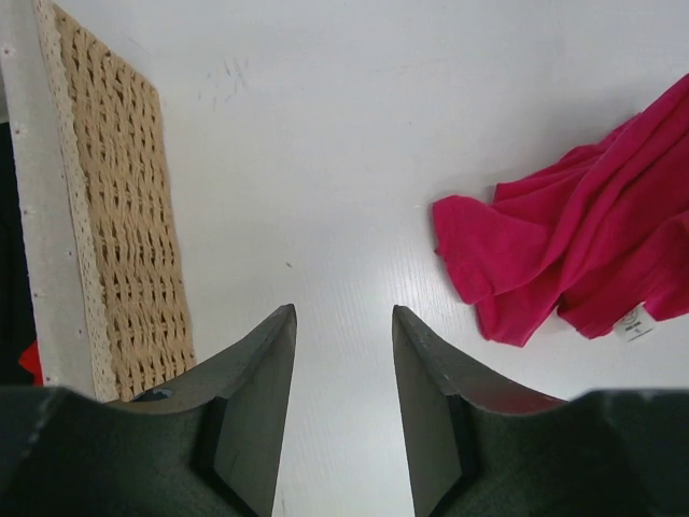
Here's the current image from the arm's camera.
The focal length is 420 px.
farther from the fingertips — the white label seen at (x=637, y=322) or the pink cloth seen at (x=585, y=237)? The white label
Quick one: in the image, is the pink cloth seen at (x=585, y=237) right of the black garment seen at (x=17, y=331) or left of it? Right
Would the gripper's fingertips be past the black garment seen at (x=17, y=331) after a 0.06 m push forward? No
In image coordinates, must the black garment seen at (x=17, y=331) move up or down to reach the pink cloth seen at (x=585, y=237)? Up
